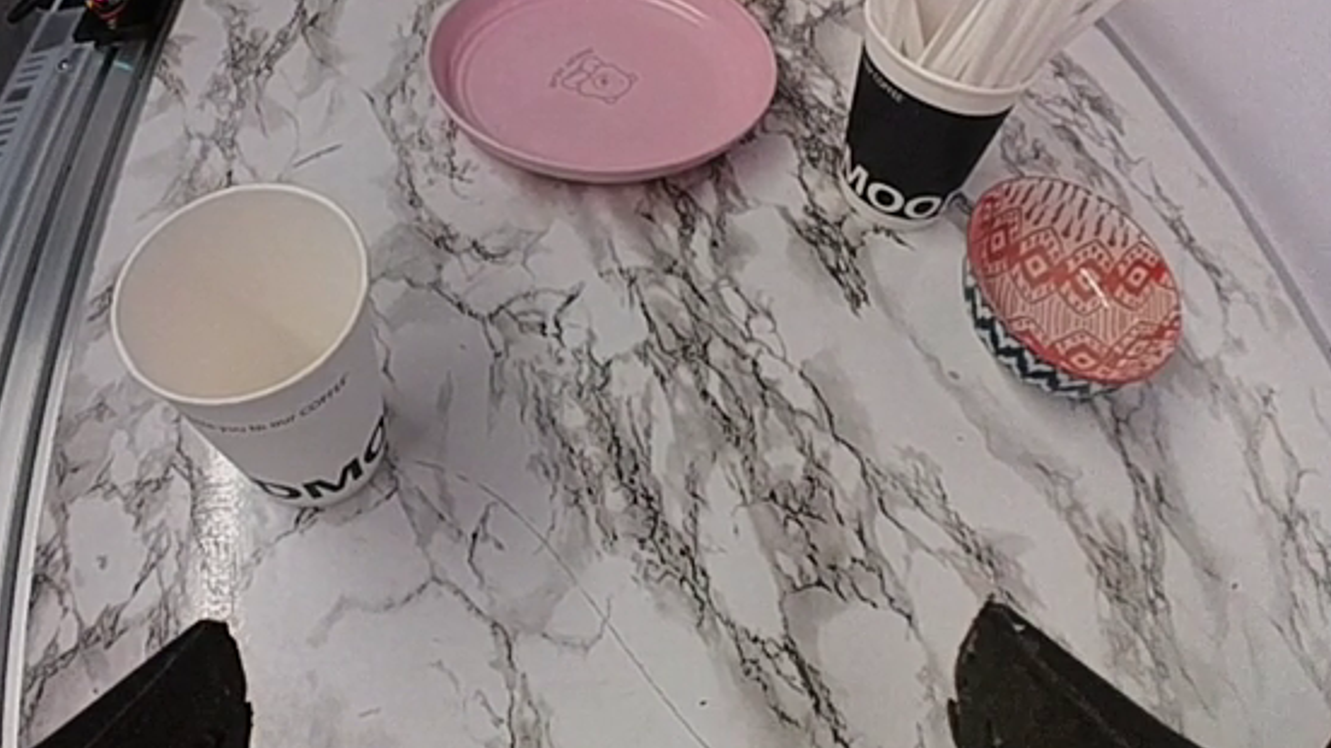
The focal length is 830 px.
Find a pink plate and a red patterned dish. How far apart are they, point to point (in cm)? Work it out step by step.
Pink plate: pixel (591, 68), depth ≈ 48.2 cm
Red patterned dish: pixel (1074, 288), depth ≈ 38.0 cm
Offset across the image ≈ 27.9 cm
Depth offset = 48.2 − 38.0 = 10.2 cm
Total distance = √(offset across the image² + depth offset²) = √(27.9² + 10.2²) = 29.7 cm
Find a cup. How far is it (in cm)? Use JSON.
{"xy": [242, 312], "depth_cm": 29.1}
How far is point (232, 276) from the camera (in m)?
0.283
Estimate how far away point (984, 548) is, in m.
0.310
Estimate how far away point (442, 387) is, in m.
0.351
